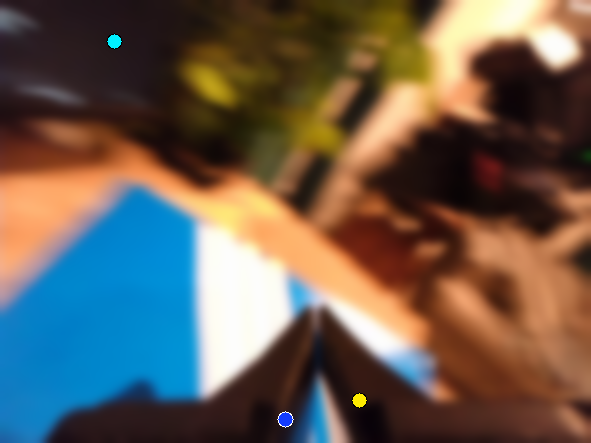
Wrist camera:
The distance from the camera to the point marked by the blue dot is eight centimetres.
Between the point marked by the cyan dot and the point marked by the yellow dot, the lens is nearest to the point marked by the yellow dot.
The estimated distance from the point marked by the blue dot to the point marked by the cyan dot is thirty-nine centimetres.
